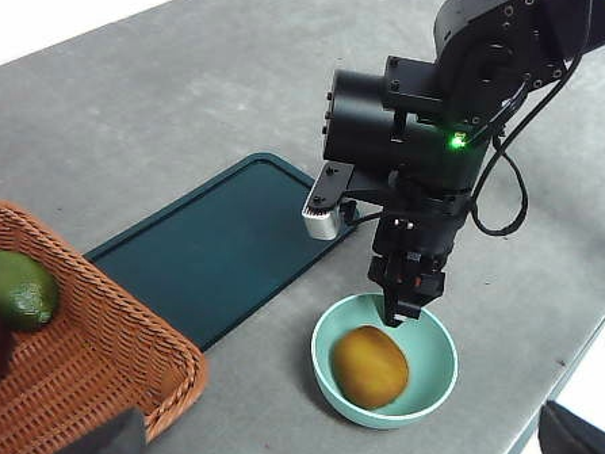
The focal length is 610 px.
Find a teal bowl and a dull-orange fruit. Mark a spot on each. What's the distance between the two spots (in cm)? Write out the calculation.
Teal bowl: at (432, 384), depth ≈ 50.9 cm
Dull-orange fruit: at (371, 365), depth ≈ 50.2 cm
Offset in the image plane ≈ 5.3 cm
Depth offset = 50.9 − 50.2 = 0.7 cm
Total distance = √(offset in the image plane² + depth offset²) = √(5.3² + 0.7²) = 5.3 cm
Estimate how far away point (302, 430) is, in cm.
50.5
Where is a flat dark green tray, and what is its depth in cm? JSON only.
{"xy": [214, 240], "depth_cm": 63.1}
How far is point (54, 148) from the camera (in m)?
0.705
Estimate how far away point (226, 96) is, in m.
0.801
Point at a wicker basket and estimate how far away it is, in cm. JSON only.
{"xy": [65, 381], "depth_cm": 50.5}
